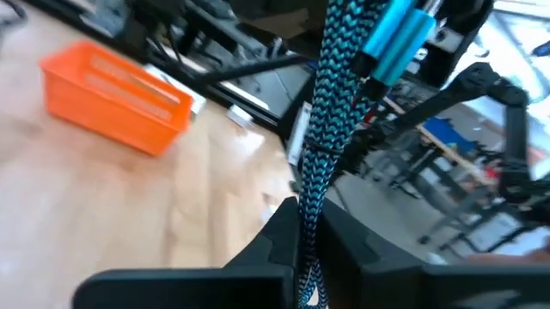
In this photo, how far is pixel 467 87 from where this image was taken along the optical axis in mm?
596

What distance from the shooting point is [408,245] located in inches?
115.84

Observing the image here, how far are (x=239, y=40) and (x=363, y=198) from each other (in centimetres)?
262.0

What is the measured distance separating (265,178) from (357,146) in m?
0.37

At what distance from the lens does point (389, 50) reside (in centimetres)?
7.0

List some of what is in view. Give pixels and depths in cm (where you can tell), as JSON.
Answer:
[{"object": "teal-and-black braided cord", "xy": [331, 129]}, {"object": "bright blue plug", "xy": [400, 39], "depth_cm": 6.9}]

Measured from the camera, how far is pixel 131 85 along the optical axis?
1.257 ft

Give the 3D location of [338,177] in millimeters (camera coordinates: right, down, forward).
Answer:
(171, 56, 782)

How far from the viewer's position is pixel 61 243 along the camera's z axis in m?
0.21

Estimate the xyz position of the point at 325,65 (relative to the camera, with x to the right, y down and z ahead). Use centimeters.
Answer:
(1.3, -2.4, 7.4)

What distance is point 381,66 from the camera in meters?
0.07

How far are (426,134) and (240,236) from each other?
3.74m

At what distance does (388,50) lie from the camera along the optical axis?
7.0cm

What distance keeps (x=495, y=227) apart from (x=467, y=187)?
0.66 m

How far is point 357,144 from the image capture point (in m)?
0.76

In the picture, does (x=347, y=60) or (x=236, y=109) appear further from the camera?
(x=236, y=109)

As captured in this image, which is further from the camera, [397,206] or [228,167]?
[397,206]

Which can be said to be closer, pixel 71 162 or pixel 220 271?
pixel 220 271
